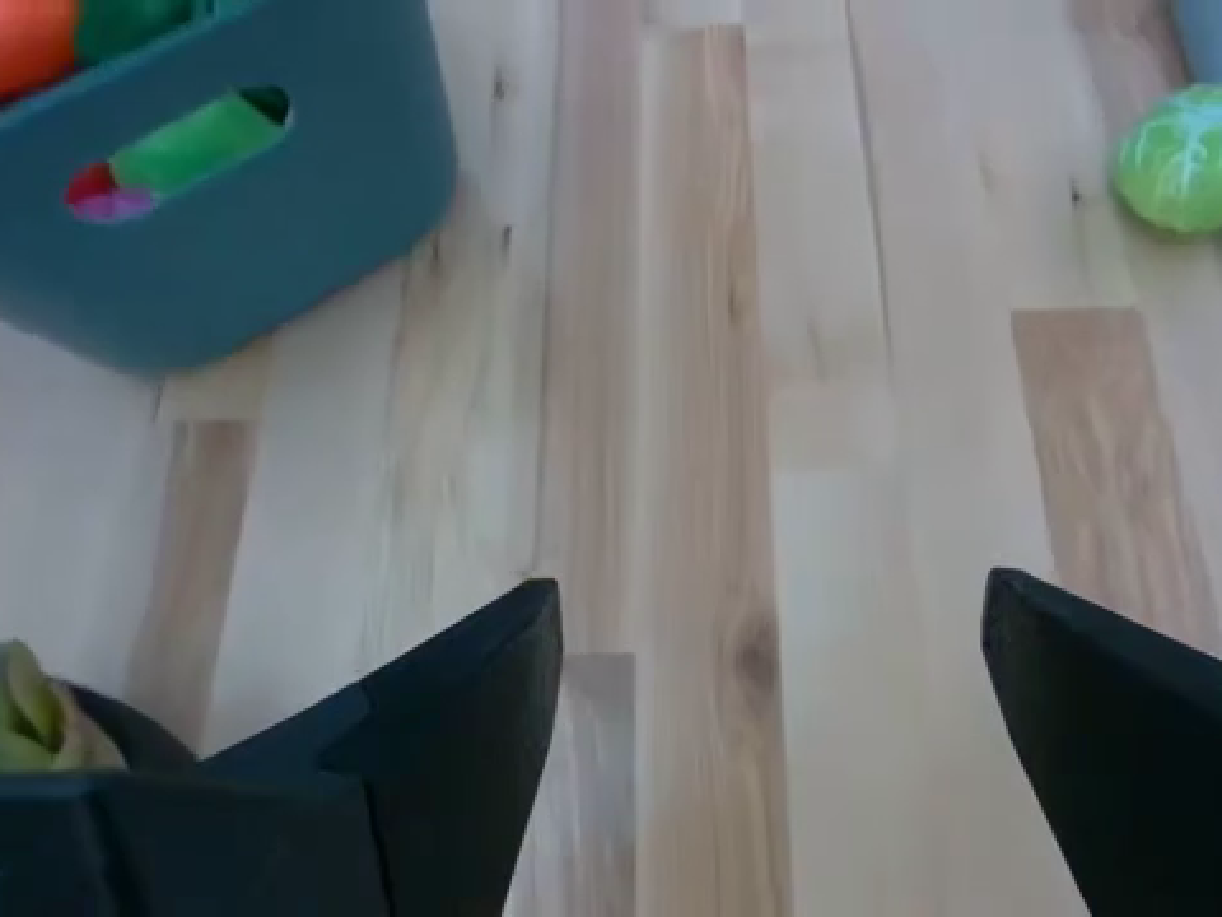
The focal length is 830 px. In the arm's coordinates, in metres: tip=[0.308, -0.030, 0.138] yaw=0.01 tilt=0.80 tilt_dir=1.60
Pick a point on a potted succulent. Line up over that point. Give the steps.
Potted succulent: at (3, 722)
Going straight down, the gripper lands at: (739, 749)
Gap right in the picture ≈ -0.159 m
Gap up in the picture ≈ -0.003 m
Picture right, in the arm's axes = (cos(yaw), sin(yaw)) = (cos(0.01), sin(0.01)) = (1.000, 0.010)
Picture up, in the arm's axes = (-sin(yaw), cos(yaw)) = (-0.010, 1.000)
Move = gap right × picture right + gap up × picture up = -0.159 × (1.000, 0.010) + (-0.003) × (-0.010, 1.000) = (-0.159, -0.005) m
Goal = tip + move = (0.308, -0.030) + (-0.159, -0.005) = (0.149, -0.035) m
Length of the move = √((-0.159)² + (-0.005)²) = 0.159 m
Lined up before the move (within 0.02 m)? 0.159 ≥ 0.02, so no
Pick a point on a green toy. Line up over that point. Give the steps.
Green toy: at (1202, 154)
Going straight down, the gripper lands at: (739, 749)
Gap right in the picture ≈ 0.156 m
Gap up in the picture ≈ 0.177 m
Picture right, in the arm's axes = (cos(yaw), sin(yaw)) = (cos(0.01), sin(0.01)) = (1.000, 0.010)
Picture up, in the arm's axes = (-sin(yaw), cos(yaw)) = (-0.010, 1.000)
Move = gap right × picture right + gap up × picture up = 0.156 × (1.000, 0.010) + 0.177 × (-0.010, 1.000) = (0.154, 0.179) m
Goal = tip + move = (0.308, -0.030) + (0.154, 0.179) = (0.462, 0.149) m
Length of the move = √(0.154² + 0.179²) = 0.236 m
Lined up before the move (within 0.02 m)? 0.236 ≥ 0.02, so no
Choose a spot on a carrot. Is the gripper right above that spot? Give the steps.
Carrot: at (3, 54)
Going straight down, the gripper lands at: (739, 749)
Gap right in the picture ≈ -0.282 m
Gap up in the picture ≈ 0.255 m
Picture right, in the arm's axes = (cos(yaw), sin(yaw)) = (cos(0.01), sin(0.01)) = (1.000, 0.010)
Picture up, in the arm's axes = (-sin(yaw), cos(yaw)) = (-0.010, 1.000)
Move = gap right × picture right + gap up × picture up = -0.282 × (1.000, 0.010) + 0.255 × (-0.010, 1.000) = (-0.285, 0.252) m
Goal = tip + move = (0.308, -0.030) + (-0.285, 0.252) = (0.023, 0.222) m
Length of the move = √((-0.285)² + 0.252²) = 0.380 m
Lined up (within 0.02 m)? 0.380 ≥ 0.02, so no
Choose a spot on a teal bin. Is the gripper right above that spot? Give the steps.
Teal bin: at (151, 291)
Going straight down, the gripper lands at: (739, 749)
Gap right in the picture ≈ -0.175 m
Gap up in the picture ≈ 0.125 m
Picture right, in the arm's axes = (cos(yaw), sin(yaw)) = (cos(0.01), sin(0.01)) = (1.000, 0.010)
Picture up, in the arm's axes = (-sin(yaw), cos(yaw)) = (-0.010, 1.000)
Move = gap right × picture right + gap up × picture up = -0.175 × (1.000, 0.010) + 0.125 × (-0.010, 1.000) = (-0.176, 0.123) m
Goal = tip + move = (0.308, -0.030) + (-0.176, 0.123) = (0.132, 0.093) m
Length of the move = √((-0.176)² + 0.123²) = 0.215 m
Lined up (within 0.02 m)? 0.215 ≥ 0.02, so no
